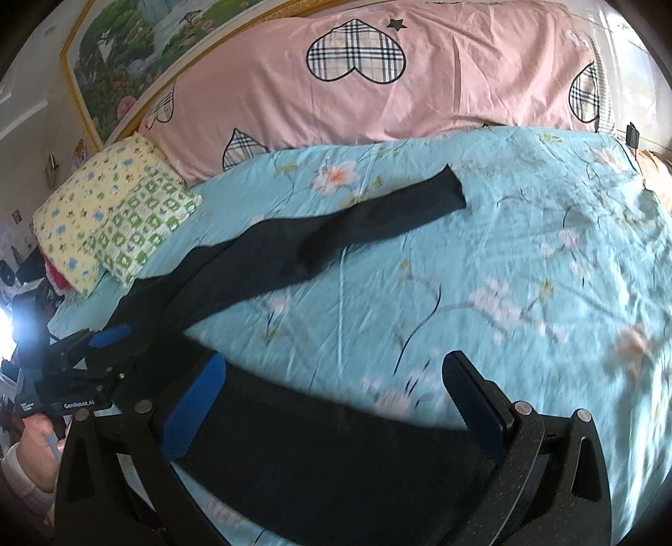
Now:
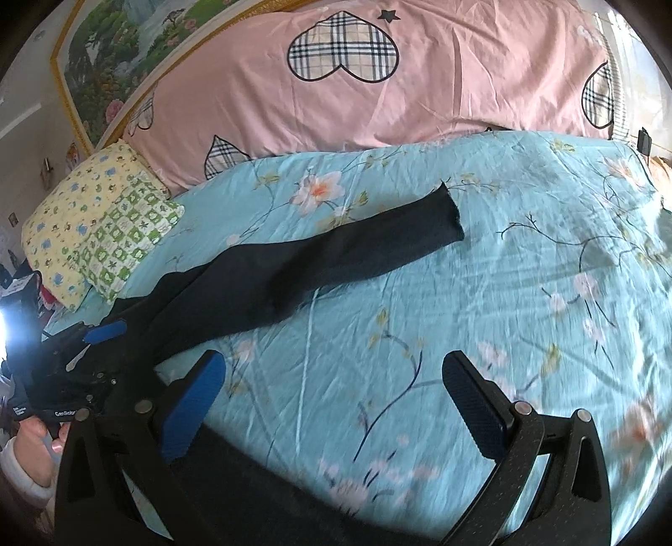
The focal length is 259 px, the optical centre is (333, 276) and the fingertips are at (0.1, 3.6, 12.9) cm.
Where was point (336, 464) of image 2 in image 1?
[378, 380]
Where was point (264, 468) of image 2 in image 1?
[308, 396]
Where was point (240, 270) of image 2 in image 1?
[267, 242]
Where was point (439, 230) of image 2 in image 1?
[446, 201]
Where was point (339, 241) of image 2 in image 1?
[362, 211]
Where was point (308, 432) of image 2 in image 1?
[349, 356]
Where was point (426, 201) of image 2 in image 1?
[434, 179]
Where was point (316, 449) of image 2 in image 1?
[359, 369]
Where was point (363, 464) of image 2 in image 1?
[403, 376]
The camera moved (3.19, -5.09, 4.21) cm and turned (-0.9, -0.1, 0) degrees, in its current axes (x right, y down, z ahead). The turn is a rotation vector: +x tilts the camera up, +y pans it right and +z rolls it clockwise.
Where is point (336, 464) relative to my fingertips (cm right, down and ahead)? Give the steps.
In image 1: (378, 380)
Lens distortion: too large to triangulate
Estimated depth ≈ 13.9 cm
Right of the camera ≈ 0.2 cm
Down from the camera ≈ 12.5 cm
From the fingertips = (right, down, depth) − fingertips = (0.2, 12.5, 13.9) − (0.1, 3.6, 12.9) = (0.1, 8.9, 1.0) cm
Between the fingers? no
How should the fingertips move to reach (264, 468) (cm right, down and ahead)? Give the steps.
In image 1: (308, 396)
Lens distortion: too large to triangulate
Estimated depth ≈ 14.7 cm
Right of the camera ≈ -5.1 cm
Down from the camera ≈ 14.1 cm
From the fingertips = (right, down, depth) − fingertips = (-5.1, 14.1, 14.7) − (0.1, 3.6, 12.9) = (-5.2, 10.5, 1.8) cm
Between the fingers? no
